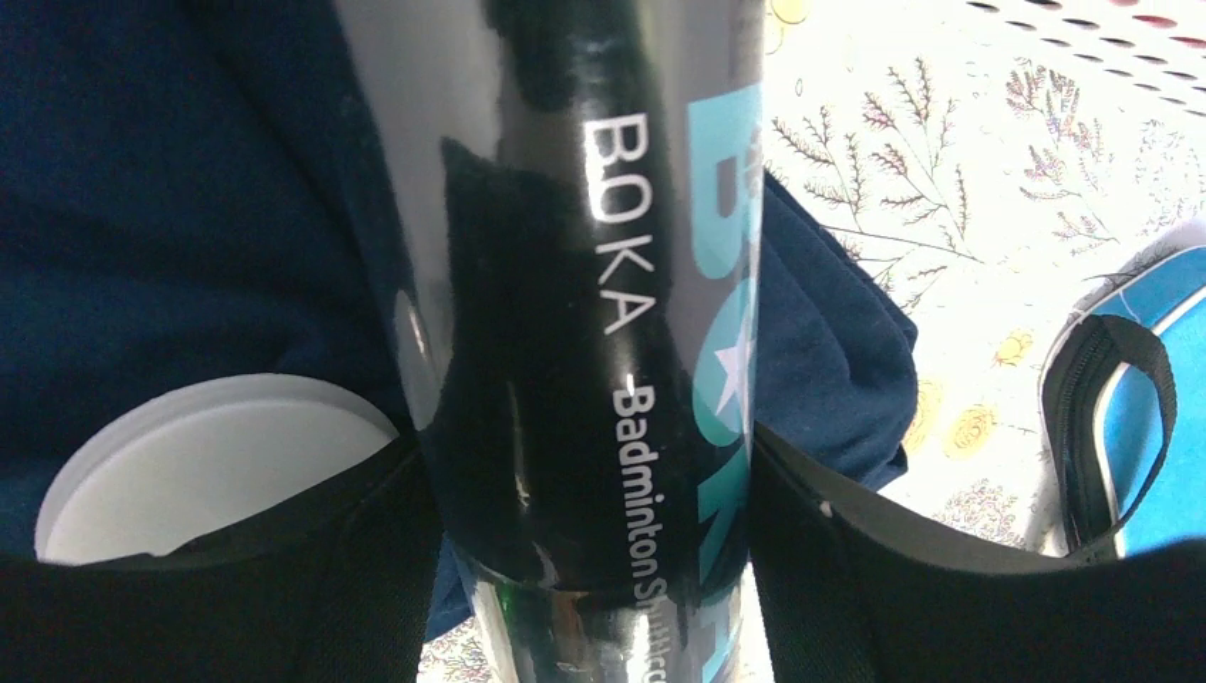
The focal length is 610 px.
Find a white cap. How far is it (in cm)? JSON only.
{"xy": [219, 448], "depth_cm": 11.0}
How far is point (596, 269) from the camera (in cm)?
7.9
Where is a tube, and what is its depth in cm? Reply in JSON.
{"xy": [566, 110], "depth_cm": 6.9}
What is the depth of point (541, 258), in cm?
7.7
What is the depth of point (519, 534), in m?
0.099
